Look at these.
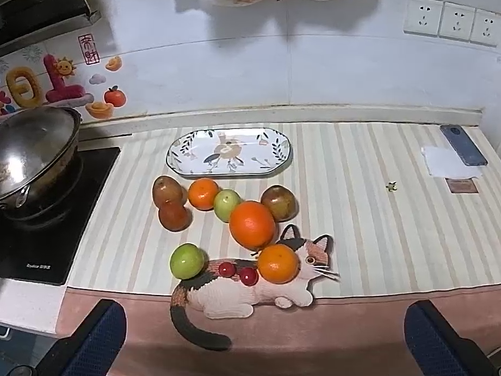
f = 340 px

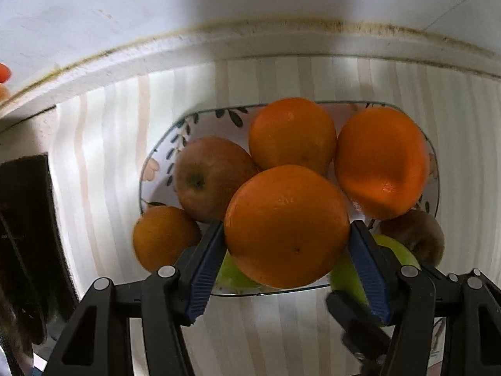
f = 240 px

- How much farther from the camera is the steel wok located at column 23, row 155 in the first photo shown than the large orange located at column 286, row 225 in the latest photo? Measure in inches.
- 17.2 inches
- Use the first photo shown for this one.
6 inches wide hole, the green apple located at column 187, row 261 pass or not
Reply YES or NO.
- YES
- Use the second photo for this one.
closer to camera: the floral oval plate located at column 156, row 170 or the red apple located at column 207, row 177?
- the red apple
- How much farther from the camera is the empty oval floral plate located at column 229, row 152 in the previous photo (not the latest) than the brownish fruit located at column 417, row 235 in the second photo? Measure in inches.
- 23.8 inches
